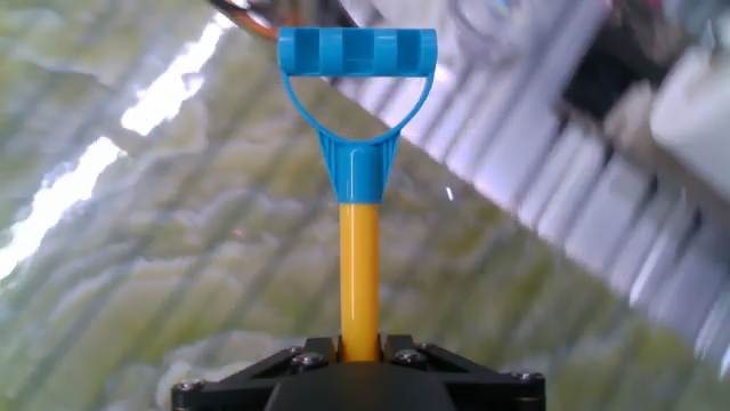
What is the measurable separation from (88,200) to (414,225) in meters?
0.222

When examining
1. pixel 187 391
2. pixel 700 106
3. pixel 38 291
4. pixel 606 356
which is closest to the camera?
pixel 187 391

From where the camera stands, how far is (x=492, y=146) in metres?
0.377

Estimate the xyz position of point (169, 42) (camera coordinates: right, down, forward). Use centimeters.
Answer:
(-14.2, -11.3, 36.9)

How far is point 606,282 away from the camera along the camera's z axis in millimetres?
366

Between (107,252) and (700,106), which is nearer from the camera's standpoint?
(700,106)

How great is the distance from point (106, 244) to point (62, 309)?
49 millimetres

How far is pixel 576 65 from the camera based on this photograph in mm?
387

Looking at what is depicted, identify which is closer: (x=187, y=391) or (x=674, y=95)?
(x=187, y=391)

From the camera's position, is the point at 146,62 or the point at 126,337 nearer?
the point at 126,337

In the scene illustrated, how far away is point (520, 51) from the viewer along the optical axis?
390 millimetres

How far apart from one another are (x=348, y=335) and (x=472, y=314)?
228 mm

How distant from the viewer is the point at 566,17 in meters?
0.397

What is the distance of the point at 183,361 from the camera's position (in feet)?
1.104

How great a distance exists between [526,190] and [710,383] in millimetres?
184

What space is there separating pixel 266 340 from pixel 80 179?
0.166 m

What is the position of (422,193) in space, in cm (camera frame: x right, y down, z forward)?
(3.8, -0.5, 36.6)

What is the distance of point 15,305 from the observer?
0.334 m

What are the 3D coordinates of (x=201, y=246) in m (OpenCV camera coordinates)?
(-0.113, 0.031, 0.349)

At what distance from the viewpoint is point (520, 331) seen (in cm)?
35.6

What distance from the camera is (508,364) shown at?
352mm

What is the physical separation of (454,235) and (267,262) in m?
0.131

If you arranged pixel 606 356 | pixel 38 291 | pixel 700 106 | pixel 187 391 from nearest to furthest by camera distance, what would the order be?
pixel 187 391
pixel 700 106
pixel 38 291
pixel 606 356
